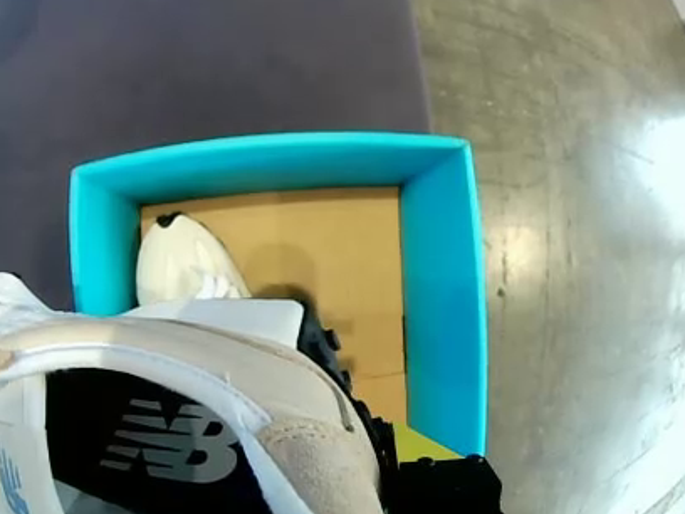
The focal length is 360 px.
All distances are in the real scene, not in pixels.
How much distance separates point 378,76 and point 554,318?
1430 mm

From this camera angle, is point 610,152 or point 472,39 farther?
point 610,152

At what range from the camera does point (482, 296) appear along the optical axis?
0.253 m

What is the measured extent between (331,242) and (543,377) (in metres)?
1.468

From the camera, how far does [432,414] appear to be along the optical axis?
325 millimetres

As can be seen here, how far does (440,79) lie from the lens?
4.146 feet

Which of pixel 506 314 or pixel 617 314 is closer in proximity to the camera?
pixel 506 314

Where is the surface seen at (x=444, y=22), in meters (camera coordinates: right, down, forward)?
(0.422, -1.061, 1.281)

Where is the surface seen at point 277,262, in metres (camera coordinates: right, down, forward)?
(-0.066, 0.005, 0.356)

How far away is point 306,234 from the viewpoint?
36.3cm

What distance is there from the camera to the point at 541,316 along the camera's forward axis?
53.44 inches

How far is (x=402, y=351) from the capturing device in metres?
0.380

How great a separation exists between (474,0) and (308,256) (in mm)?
1738

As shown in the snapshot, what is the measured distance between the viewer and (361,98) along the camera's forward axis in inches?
15.26

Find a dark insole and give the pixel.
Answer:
(153,442)

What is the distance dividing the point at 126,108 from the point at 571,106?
1890mm

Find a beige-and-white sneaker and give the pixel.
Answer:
(143,385)

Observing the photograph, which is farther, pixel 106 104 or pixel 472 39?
pixel 472 39

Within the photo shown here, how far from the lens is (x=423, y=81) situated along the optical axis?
1.335 ft
